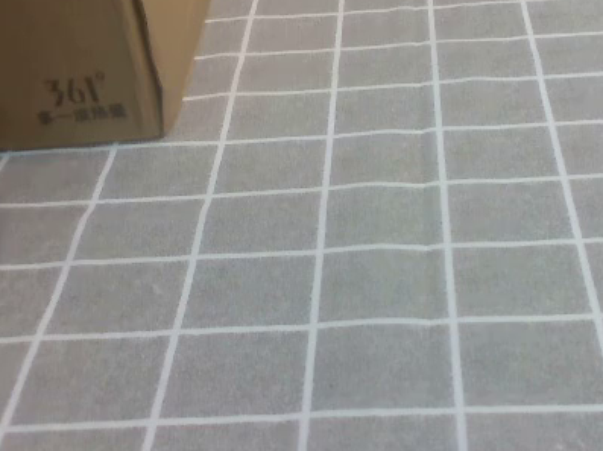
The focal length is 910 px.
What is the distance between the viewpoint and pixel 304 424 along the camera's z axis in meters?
0.281

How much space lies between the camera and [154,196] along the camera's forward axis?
0.384 metres

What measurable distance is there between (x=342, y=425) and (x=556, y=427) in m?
0.065

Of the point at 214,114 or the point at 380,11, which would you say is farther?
the point at 380,11

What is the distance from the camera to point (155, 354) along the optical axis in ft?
1.025

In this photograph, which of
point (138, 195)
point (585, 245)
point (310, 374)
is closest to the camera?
point (310, 374)

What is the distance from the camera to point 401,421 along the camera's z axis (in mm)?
278

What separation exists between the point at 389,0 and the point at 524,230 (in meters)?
0.205

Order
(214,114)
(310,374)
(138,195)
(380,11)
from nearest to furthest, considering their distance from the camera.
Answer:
(310,374) → (138,195) → (214,114) → (380,11)

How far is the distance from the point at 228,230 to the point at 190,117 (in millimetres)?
88

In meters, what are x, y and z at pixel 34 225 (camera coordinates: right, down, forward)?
(-0.107, 0.000, 0.377)

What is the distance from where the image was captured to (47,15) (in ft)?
1.233

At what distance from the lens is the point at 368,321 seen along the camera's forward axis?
1.026 feet

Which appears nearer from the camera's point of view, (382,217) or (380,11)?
(382,217)

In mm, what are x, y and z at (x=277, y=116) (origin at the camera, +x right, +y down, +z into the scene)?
(-11, -50, 421)

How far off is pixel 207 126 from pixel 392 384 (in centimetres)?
17.8

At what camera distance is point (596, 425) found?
0.268 m

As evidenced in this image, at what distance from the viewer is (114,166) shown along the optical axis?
1.327 feet

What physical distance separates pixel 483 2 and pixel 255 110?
0.147m

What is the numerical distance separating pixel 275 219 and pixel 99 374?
0.094 meters

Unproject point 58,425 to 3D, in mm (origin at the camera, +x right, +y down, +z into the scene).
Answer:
(-76, 63, 294)

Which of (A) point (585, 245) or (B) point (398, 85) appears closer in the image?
(A) point (585, 245)

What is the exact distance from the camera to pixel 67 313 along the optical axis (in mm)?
334
